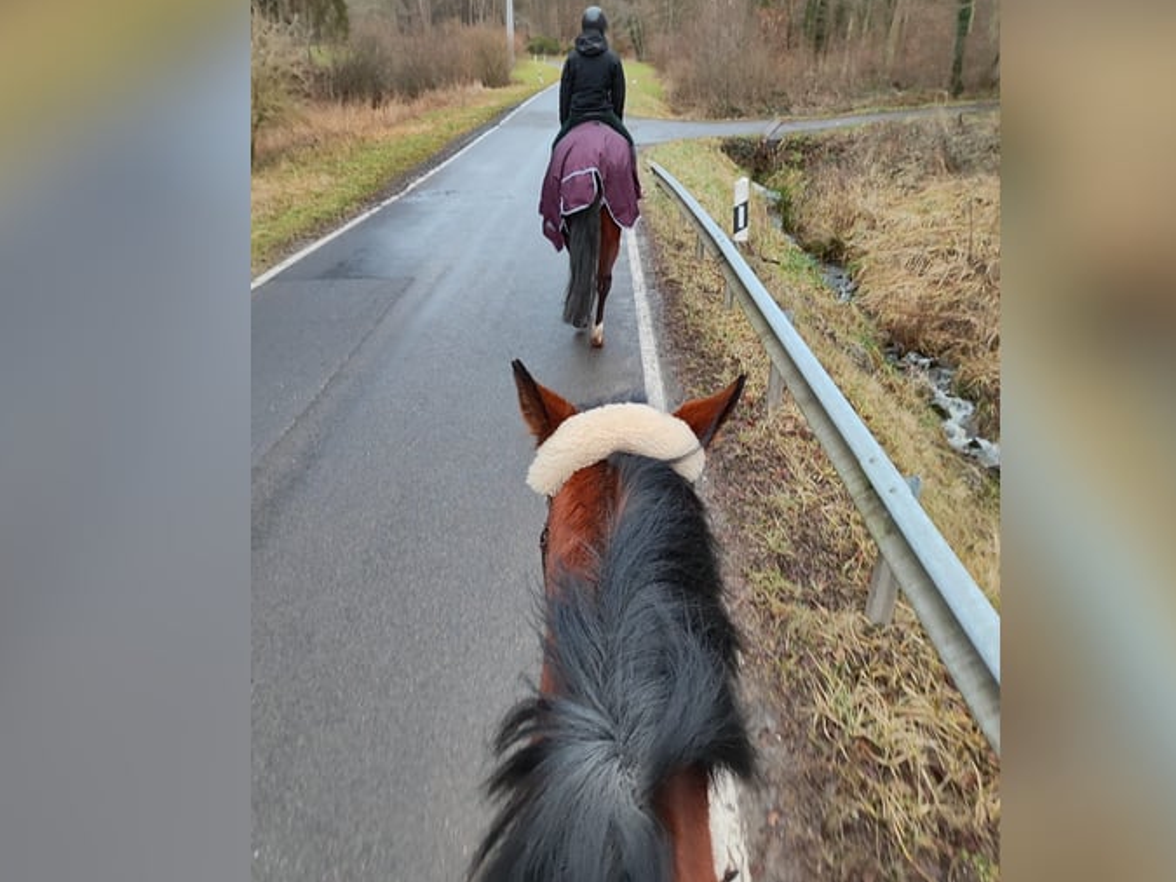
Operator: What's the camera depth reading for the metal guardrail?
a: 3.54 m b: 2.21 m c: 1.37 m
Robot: a
